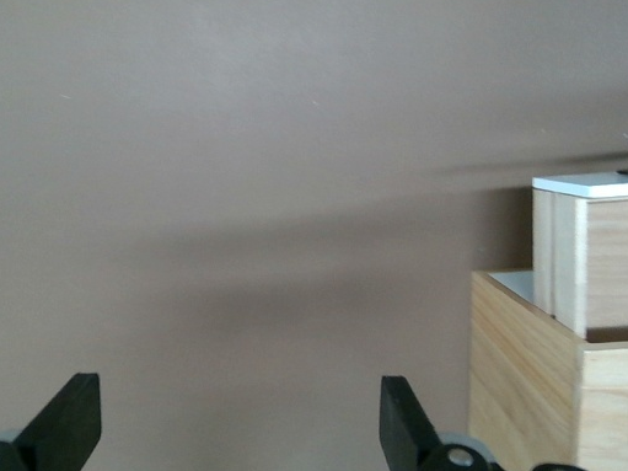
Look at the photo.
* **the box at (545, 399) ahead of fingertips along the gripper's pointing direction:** 232 mm
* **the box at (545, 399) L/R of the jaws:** right
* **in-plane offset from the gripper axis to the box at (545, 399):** right by 245 mm and down by 124 mm
